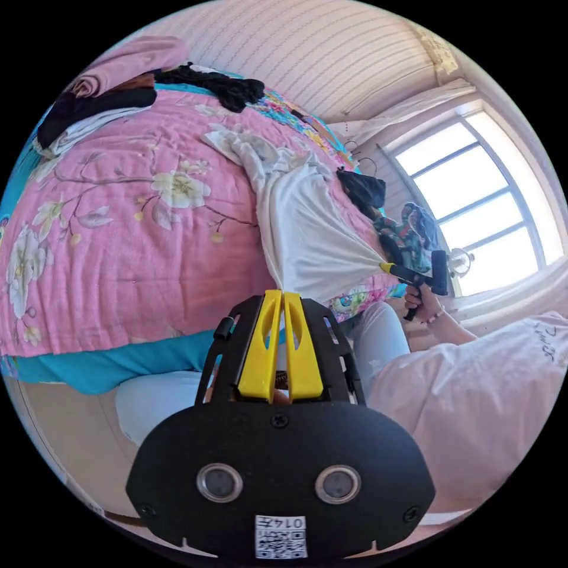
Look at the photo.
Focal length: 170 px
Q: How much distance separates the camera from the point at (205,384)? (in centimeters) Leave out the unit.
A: 6.1
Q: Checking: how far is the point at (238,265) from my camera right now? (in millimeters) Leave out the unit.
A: 216
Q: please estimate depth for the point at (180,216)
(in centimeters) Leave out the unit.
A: 17.6
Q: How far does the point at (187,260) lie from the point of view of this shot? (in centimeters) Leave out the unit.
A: 17.5
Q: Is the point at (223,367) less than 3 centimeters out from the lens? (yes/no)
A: No
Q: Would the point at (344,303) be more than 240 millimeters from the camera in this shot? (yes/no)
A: Yes
